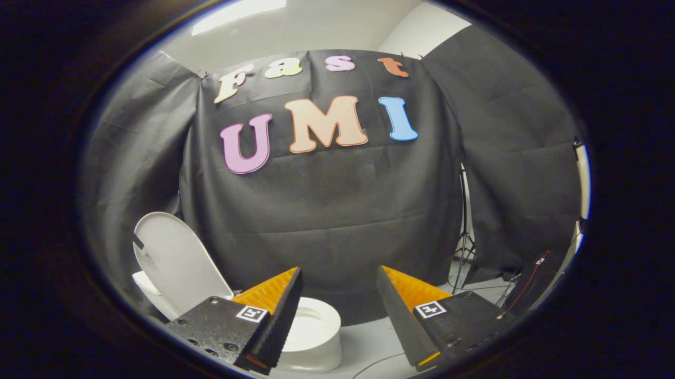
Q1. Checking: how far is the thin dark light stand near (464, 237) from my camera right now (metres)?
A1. 0.861

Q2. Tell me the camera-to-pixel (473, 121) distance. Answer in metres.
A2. 0.694

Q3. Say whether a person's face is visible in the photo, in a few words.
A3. No, there isn't one.

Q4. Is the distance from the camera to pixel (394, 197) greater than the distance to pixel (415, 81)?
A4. no

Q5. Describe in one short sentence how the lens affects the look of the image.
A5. The fisheye lens bends the scene into a rounded view with dark edges around it.

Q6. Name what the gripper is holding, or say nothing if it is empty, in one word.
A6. Nothing

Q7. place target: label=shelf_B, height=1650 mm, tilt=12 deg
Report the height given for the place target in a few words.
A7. 1650 mm

